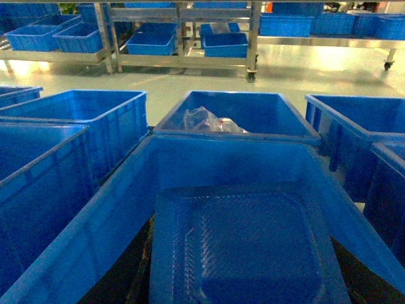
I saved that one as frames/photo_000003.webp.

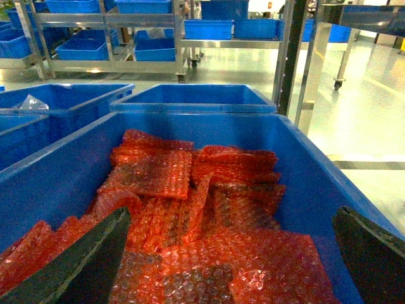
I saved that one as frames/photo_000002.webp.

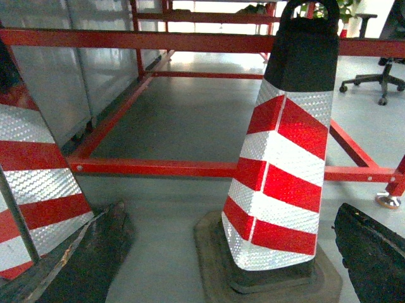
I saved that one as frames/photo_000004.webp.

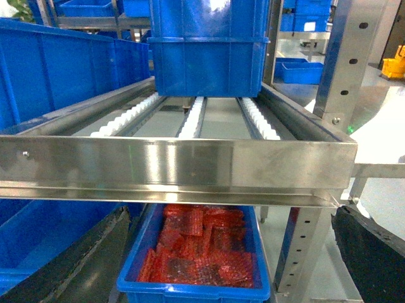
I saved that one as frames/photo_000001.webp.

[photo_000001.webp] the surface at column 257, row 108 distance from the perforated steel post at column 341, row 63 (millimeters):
303
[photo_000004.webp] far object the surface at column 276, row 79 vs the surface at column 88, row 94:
surface at column 88, row 94
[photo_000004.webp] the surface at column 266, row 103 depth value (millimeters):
487
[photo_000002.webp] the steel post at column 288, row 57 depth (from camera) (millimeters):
727
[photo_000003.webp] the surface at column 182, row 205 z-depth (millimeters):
68
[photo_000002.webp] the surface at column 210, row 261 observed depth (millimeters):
244
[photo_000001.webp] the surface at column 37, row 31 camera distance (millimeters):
439
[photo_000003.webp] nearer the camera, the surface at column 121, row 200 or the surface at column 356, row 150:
surface at column 121, row 200
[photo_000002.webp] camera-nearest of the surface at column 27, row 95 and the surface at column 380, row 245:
surface at column 380, row 245
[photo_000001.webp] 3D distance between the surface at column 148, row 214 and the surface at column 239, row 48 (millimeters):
581
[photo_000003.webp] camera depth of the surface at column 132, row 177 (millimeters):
397
